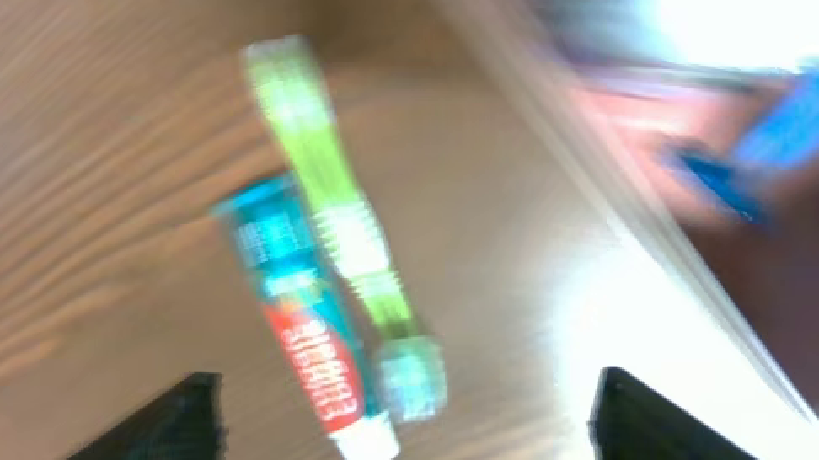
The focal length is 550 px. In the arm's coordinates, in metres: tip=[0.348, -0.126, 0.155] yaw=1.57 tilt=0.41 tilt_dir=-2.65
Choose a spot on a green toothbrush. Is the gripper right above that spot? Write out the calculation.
Green toothbrush: at (280, 63)
Where the gripper would land: (463, 244)
Error right in the image ≈ -0.090 m
Error up in the image ≈ 0.085 m
Image right, in the arm's axes = (cos(yaw), sin(yaw)) = (cos(1.57), sin(1.57)) = (0.001, 1.000)
Image up, in the arm's axes = (-sin(yaw), cos(yaw)) = (-1.000, 0.001)
Move = error right × image right + error up × image up = -0.090 × (0.001, 1.000) + 0.085 × (-1.000, 0.001) = (-0.085, -0.090) m
Goal = tip + move = (0.348, -0.126) + (-0.085, -0.090) = (0.263, -0.216) m
Distance to move = √((-0.085)² + (-0.090)²) = 0.124 m
Lined up (within 0.02 m)? 0.124 ≥ 0.02, so no
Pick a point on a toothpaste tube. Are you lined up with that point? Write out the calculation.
Toothpaste tube: at (262, 211)
Where the gripper would land: (463, 244)
Error right in the image ≈ -0.098 m
Error up in the image ≈ 0.014 m
Image right, in the arm's axes = (cos(yaw), sin(yaw)) = (cos(1.57), sin(1.57)) = (0.001, 1.000)
Image up, in the arm's axes = (-sin(yaw), cos(yaw)) = (-1.000, 0.001)
Move = error right × image right + error up × image up = -0.098 × (0.001, 1.000) + 0.014 × (-1.000, 0.001) = (-0.014, -0.098) m
Goal = tip + move = (0.348, -0.126) + (-0.014, -0.098) = (0.334, -0.224) m
Distance to move = √((-0.014)² + (-0.098)²) = 0.099 m
Lined up (within 0.02 m)? 0.099 ≥ 0.02, so no
